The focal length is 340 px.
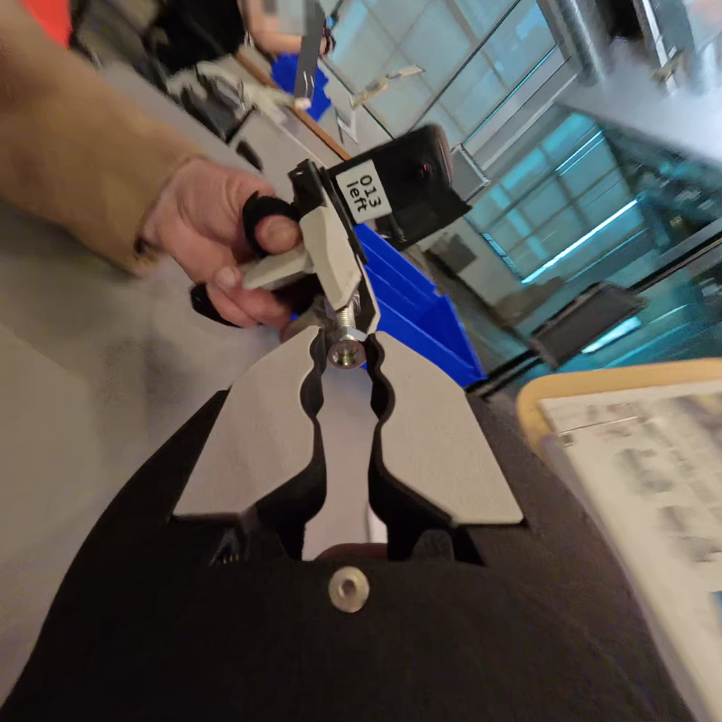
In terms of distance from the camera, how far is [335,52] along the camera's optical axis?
393.8cm

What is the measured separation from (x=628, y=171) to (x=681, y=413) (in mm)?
6311

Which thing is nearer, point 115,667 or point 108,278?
point 115,667

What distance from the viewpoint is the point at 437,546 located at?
0.06m

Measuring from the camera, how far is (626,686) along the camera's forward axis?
0.04 m

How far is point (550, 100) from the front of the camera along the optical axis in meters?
4.24

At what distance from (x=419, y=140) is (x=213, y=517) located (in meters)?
0.24

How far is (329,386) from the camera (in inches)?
15.37

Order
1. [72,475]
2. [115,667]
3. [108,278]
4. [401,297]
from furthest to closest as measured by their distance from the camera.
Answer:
1. [401,297]
2. [108,278]
3. [72,475]
4. [115,667]

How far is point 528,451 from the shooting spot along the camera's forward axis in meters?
0.08

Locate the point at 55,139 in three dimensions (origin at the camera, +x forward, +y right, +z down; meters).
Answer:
(0.187, -0.180, -0.130)

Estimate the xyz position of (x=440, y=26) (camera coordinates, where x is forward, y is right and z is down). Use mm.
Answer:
(3903, 923, -3950)

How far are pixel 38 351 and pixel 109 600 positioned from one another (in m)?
0.22

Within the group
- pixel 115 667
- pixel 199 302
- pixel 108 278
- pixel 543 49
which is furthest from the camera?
pixel 543 49

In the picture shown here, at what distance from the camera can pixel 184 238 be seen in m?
0.22

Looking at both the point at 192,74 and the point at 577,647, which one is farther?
the point at 192,74

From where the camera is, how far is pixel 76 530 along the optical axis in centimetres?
16.7

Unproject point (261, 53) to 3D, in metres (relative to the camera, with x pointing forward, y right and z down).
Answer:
(1.668, -0.518, -1.587)

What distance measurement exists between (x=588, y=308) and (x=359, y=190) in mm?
1252

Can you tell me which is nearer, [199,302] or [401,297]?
[199,302]

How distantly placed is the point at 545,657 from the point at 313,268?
14.6 centimetres

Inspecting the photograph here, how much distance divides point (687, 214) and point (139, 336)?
6.24 metres

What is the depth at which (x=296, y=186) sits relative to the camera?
180mm
